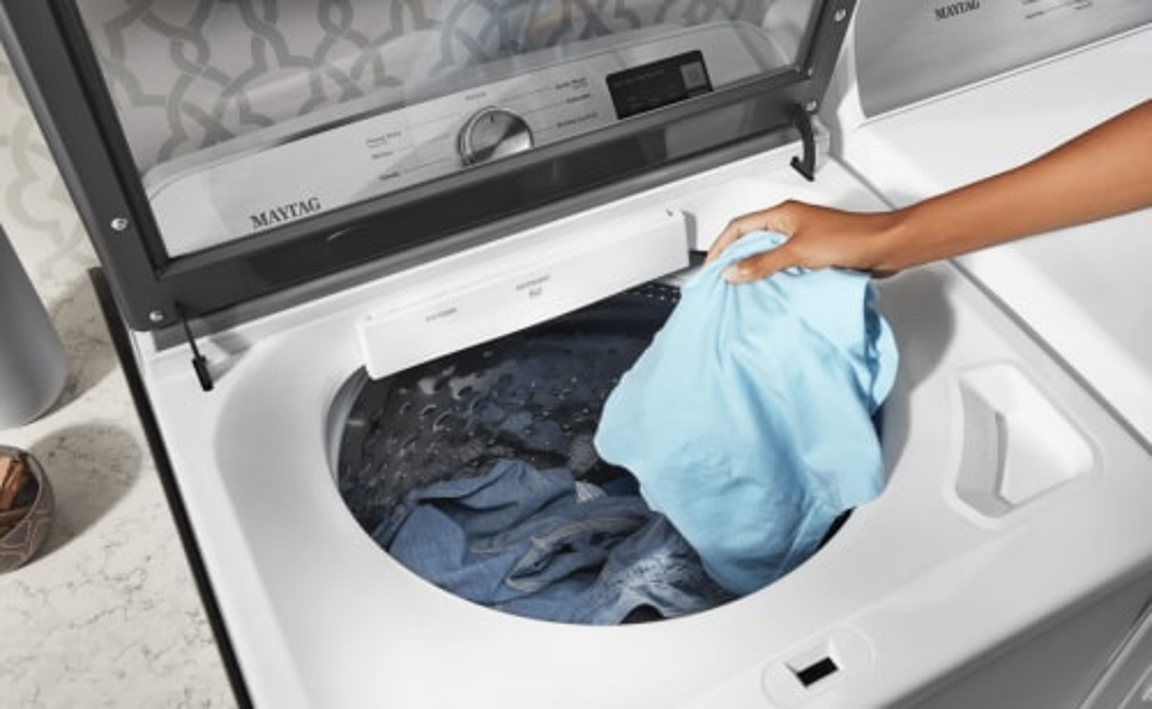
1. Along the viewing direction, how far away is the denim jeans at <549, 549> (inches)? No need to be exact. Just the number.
59
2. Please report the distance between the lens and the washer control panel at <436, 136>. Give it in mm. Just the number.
1443
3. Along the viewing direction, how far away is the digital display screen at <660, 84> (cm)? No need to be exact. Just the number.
152
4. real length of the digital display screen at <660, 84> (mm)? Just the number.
97
